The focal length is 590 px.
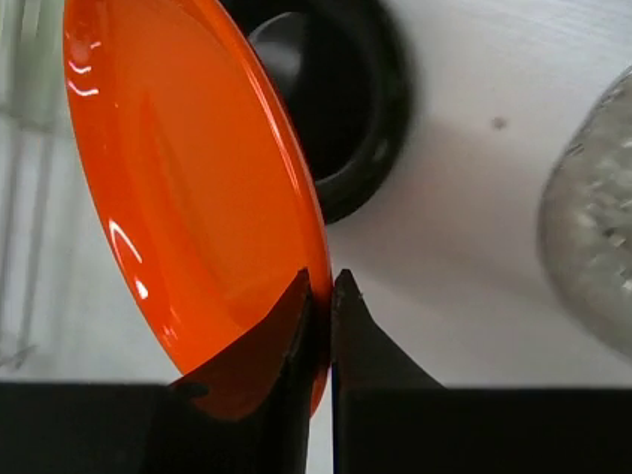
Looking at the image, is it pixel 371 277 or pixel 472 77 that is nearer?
pixel 472 77

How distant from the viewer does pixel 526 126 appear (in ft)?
0.91

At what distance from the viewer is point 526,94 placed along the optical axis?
27.5cm

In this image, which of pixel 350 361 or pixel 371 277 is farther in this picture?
pixel 371 277

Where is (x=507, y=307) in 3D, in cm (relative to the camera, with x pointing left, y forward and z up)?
(-9.9, 29.7, -3.6)

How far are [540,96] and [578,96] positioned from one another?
18 millimetres

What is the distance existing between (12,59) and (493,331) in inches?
15.89

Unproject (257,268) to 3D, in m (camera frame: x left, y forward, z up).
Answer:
(0.018, 0.188, -0.010)

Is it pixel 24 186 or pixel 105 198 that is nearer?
pixel 105 198

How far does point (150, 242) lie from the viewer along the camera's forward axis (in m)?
0.23

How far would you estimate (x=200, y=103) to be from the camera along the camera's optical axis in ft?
0.60

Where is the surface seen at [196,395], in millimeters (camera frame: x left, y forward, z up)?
(15, 74, -20)

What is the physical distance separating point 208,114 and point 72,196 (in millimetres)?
306

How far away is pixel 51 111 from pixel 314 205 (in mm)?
377

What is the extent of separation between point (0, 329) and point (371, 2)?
42.7 cm

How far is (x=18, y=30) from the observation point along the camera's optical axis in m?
0.45

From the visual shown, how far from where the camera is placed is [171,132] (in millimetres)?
200

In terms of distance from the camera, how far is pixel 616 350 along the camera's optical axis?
0.27 metres

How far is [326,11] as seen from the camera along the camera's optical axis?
1.015ft

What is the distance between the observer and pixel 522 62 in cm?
27.4

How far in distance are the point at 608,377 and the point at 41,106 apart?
42.3 cm

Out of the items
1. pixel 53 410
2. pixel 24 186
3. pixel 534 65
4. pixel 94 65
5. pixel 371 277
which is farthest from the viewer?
pixel 24 186

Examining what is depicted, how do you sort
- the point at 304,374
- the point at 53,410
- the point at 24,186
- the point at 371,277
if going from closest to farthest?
the point at 53,410
the point at 304,374
the point at 371,277
the point at 24,186
